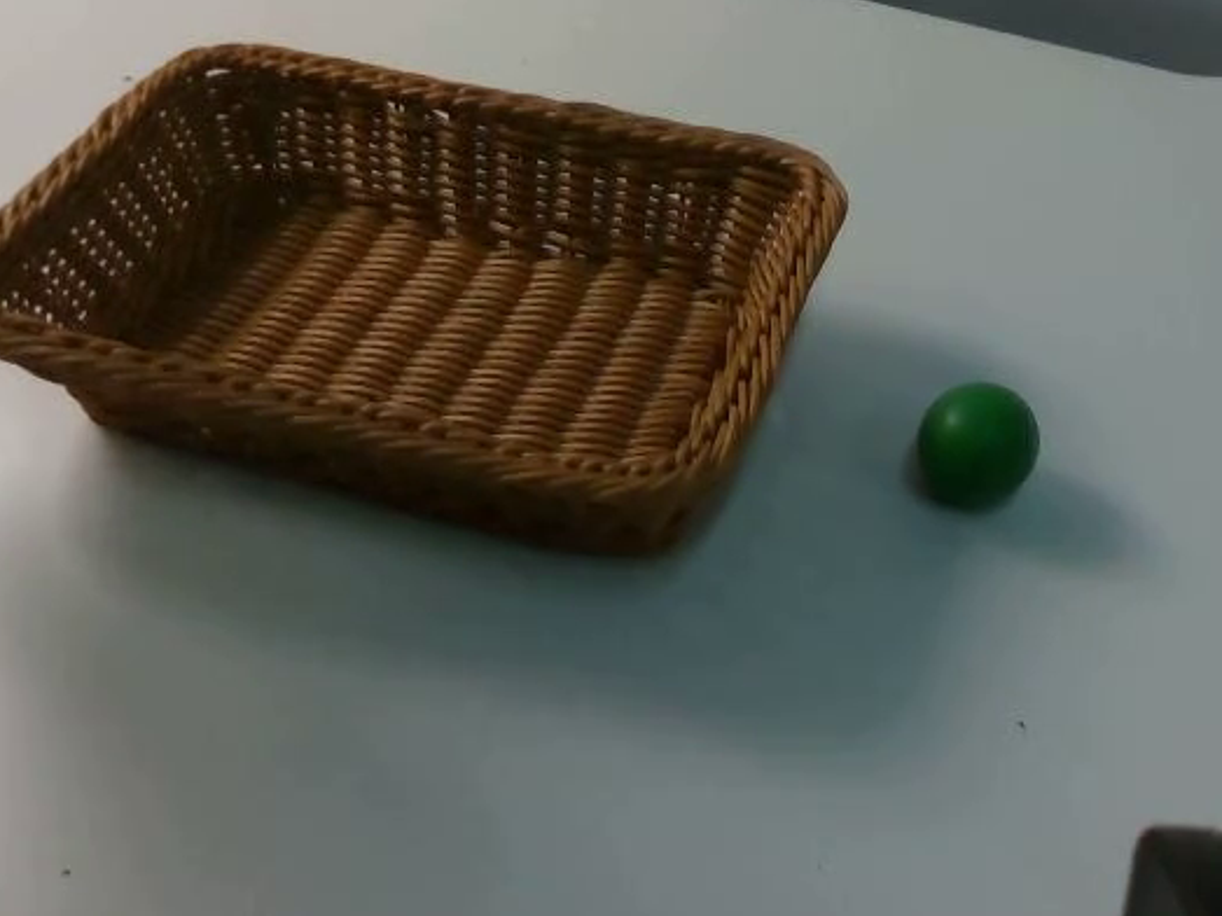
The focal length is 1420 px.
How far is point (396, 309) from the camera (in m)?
0.584
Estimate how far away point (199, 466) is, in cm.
53.4
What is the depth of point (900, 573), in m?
0.501
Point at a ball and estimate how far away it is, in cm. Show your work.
Location: (975, 445)
Edges: (960, 512), (992, 383)
Size in the image = √((992 - 960)² + (512 - 383)²) = 133 px
Actual size ≈ 4.7 cm
Distance = focal length × actual size / size in the image = 1420 × 4.7 / 133 = 50.2 cm
